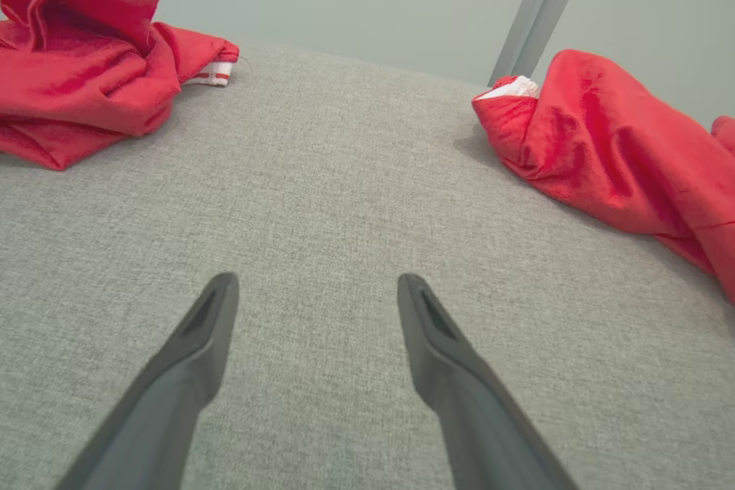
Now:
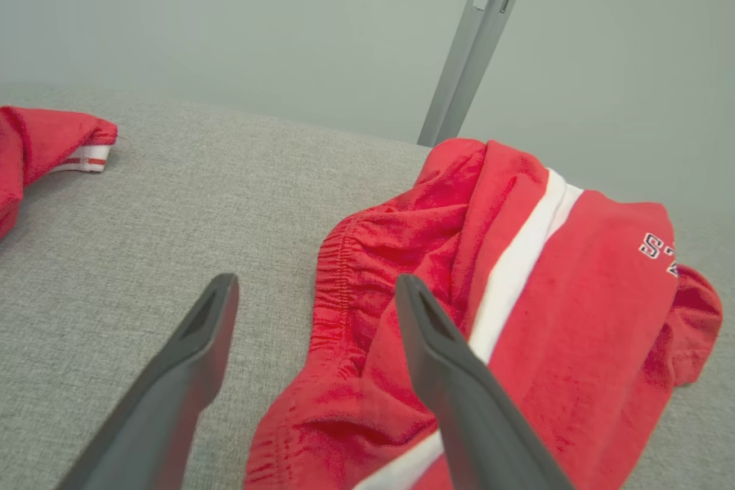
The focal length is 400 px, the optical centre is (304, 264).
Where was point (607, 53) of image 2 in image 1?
[677, 10]
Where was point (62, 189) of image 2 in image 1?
[197, 96]
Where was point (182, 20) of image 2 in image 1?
out of view
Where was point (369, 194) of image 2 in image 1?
[453, 114]
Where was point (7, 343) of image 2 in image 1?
[183, 191]
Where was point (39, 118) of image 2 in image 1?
[182, 34]
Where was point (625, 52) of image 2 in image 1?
[696, 9]
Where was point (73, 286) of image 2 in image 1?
[224, 159]
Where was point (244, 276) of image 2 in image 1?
[355, 164]
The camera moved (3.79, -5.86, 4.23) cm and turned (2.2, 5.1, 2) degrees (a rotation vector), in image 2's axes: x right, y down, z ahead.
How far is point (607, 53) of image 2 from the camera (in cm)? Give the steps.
Same point in image 1: (677, 10)
Lens distortion: too large to triangulate
Estimated depth ~ 56.1 cm
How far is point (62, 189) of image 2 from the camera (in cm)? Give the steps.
Same point in image 1: (197, 96)
Lens distortion: small
Corrected for the turn = (197, 96) rotated by (-2.2, -5.1, -2) degrees = (154, 114)
Parallax in x = 154 - 62 = 92 px
Pixels from centre = 154 - 304 = -150 px
Depth = (focal length * move right - pixels from centre * move ahead) / parallax = (400 * 3.79 - (-150) * 4.23) / 92 = (1516 - (-634.5)) / 92 = 2150.5 / 92 = 23.4 cm
